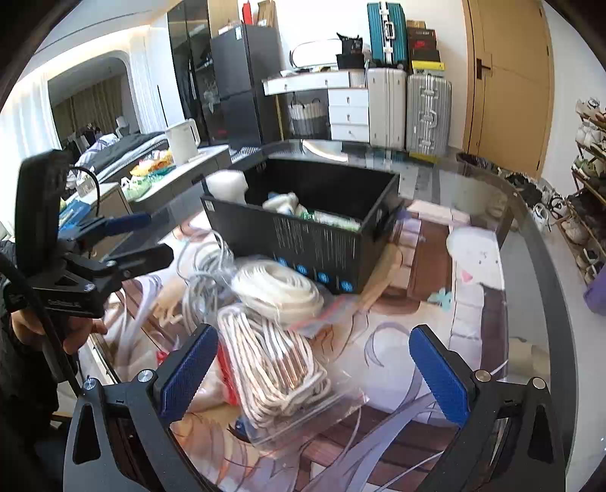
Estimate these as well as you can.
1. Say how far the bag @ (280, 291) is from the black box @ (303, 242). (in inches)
About 1.7 in
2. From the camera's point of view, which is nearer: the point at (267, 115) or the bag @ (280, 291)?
The bag @ (280, 291)
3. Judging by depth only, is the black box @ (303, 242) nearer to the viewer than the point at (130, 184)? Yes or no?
Yes
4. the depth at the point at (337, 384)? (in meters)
About 0.146 m
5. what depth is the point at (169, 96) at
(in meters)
About 2.072 m
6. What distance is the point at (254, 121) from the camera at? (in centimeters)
About 196.1 cm
